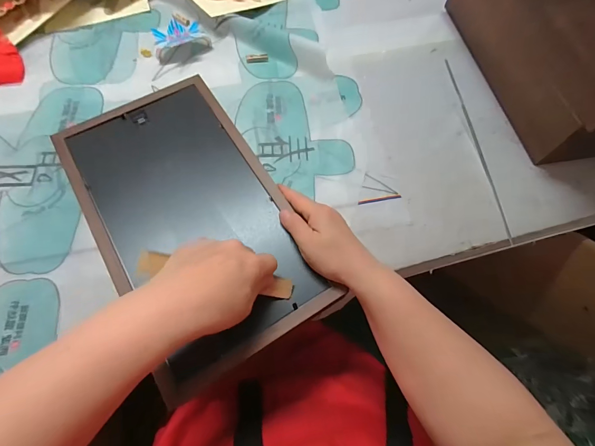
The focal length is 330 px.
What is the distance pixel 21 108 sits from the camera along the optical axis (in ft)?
1.59

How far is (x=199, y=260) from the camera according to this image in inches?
10.39

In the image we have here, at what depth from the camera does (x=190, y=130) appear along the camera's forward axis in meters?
0.42

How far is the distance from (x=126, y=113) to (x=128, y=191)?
120 mm

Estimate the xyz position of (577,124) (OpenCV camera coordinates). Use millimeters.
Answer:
(329, -116, 390)

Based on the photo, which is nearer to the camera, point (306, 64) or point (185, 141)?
point (185, 141)

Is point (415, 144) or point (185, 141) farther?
point (415, 144)

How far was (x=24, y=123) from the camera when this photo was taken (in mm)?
474

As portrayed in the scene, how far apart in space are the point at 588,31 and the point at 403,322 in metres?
0.38

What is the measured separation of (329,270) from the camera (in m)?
0.33

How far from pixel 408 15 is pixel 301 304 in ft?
1.82

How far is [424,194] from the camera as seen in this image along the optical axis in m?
0.44

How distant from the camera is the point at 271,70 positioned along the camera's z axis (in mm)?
528

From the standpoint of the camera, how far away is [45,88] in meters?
0.50

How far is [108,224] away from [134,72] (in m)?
0.29

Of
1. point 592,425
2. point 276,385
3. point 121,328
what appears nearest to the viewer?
point 121,328

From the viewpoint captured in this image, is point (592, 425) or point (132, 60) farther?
point (592, 425)

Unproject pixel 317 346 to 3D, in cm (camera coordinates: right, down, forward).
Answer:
(3.1, 19.2, 51.5)

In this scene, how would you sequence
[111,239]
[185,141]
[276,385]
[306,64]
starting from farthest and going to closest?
1. [306,64]
2. [276,385]
3. [185,141]
4. [111,239]

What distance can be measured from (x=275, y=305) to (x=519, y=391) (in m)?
0.23

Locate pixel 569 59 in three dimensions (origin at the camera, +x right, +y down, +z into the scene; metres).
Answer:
(0.323, -0.194, 0.395)

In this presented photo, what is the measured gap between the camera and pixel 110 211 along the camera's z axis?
367 millimetres

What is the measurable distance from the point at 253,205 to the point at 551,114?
0.41 m
